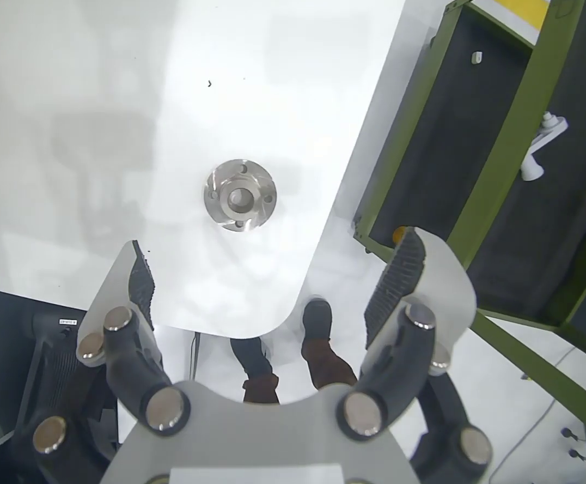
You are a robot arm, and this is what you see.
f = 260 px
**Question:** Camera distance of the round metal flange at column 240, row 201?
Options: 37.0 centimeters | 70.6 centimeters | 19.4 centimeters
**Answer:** 19.4 centimeters

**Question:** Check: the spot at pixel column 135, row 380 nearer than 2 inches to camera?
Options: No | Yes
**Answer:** No

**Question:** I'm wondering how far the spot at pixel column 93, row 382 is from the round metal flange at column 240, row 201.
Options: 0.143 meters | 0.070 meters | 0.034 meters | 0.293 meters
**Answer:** 0.143 meters

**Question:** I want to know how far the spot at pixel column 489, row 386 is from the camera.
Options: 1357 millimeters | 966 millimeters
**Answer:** 1357 millimeters

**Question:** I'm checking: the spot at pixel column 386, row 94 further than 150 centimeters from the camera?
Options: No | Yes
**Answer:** No

